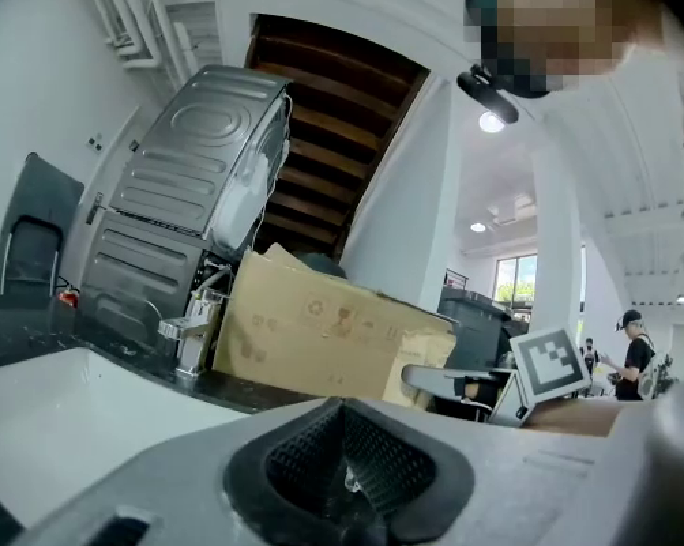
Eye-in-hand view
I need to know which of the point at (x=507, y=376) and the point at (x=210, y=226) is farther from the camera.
The point at (x=210, y=226).

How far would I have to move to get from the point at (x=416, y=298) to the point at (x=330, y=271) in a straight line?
751 mm.

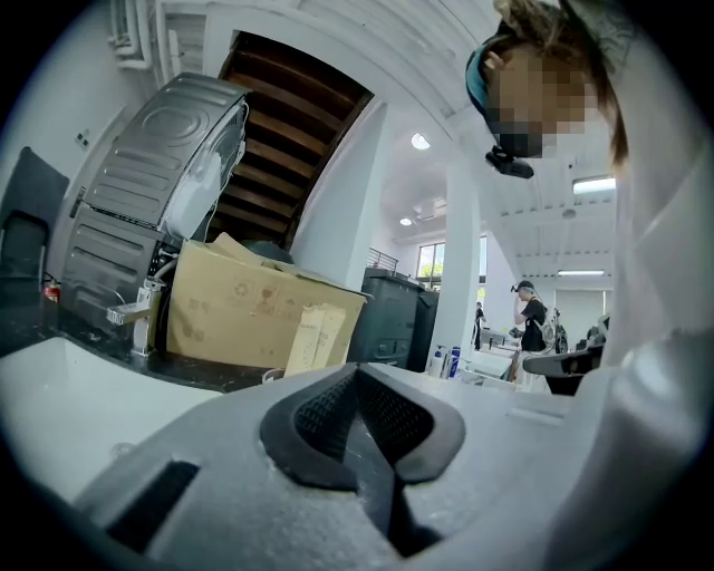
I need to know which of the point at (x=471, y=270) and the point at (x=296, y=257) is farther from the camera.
The point at (x=296, y=257).

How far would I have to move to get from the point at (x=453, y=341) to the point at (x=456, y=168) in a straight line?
1611 mm.

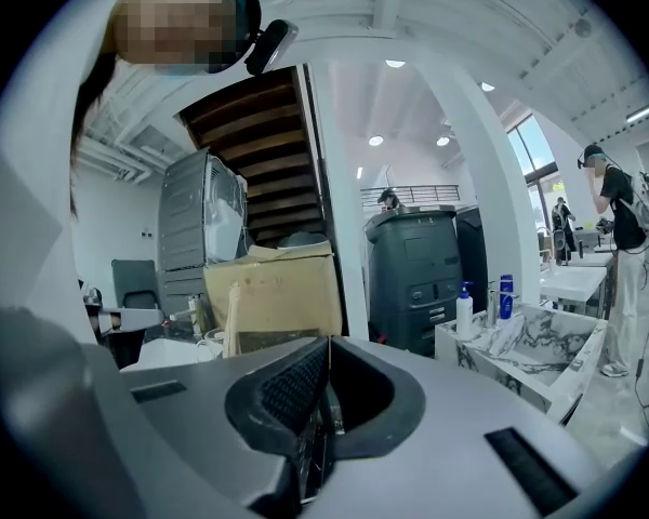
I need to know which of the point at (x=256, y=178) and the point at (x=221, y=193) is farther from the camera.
The point at (x=256, y=178).

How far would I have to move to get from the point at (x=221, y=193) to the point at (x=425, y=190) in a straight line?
4997 mm.

